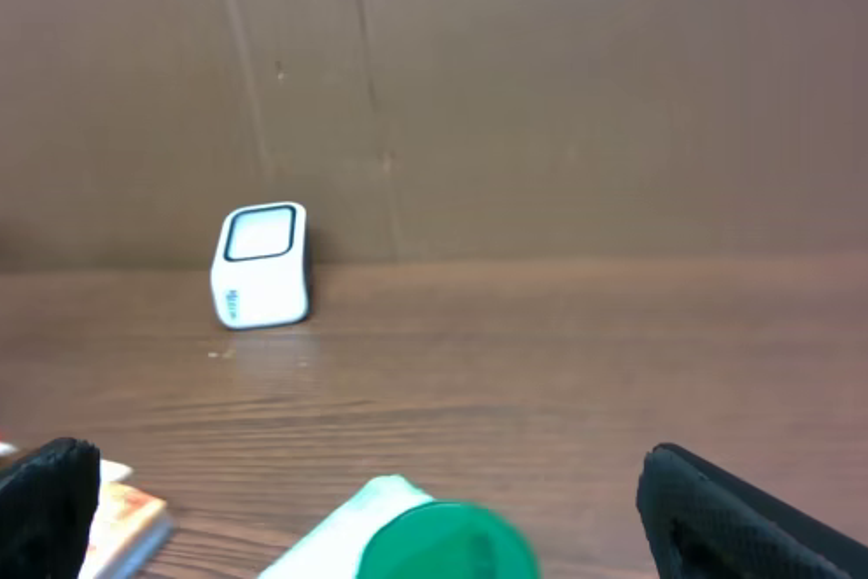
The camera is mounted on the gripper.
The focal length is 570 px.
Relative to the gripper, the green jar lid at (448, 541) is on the right.
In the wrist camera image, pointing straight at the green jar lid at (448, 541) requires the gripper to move down.
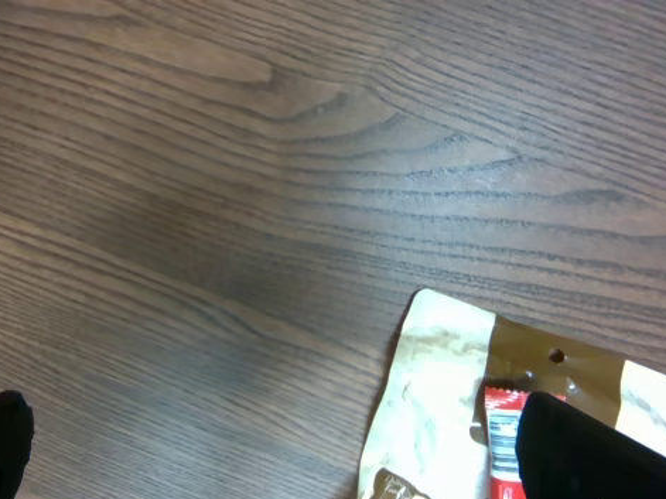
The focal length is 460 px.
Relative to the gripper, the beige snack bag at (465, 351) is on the right.
